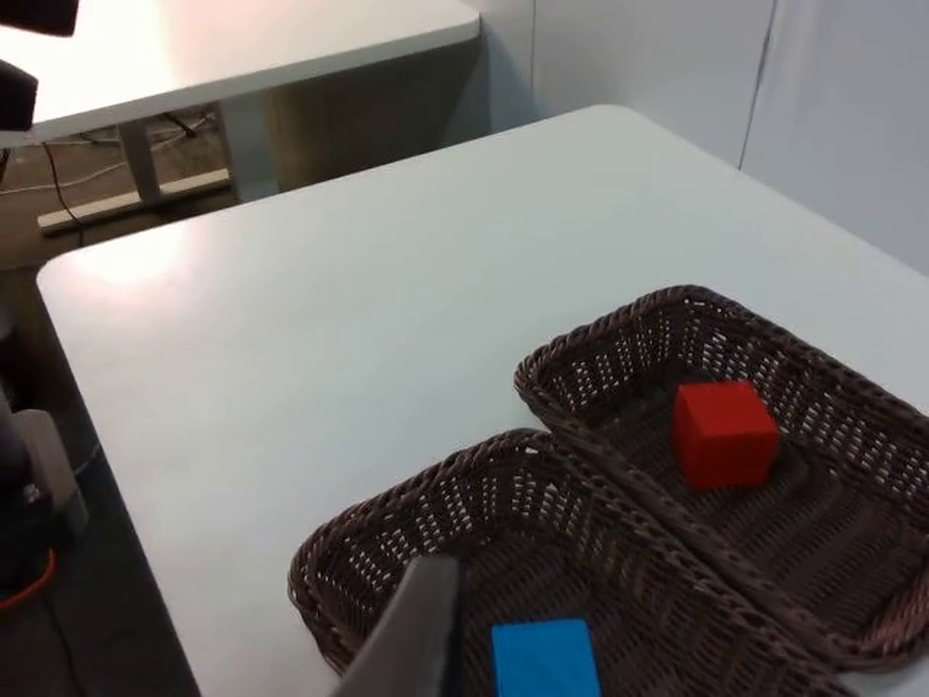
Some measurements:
Query: How far should the jaws open to grab the red cube at column 723, row 430, in millimeters?
Result: 70 millimeters
Query: Which one is closer to the lens, the blue cube at column 546, row 658 or the red cube at column 723, row 430, in this image?
Result: the blue cube
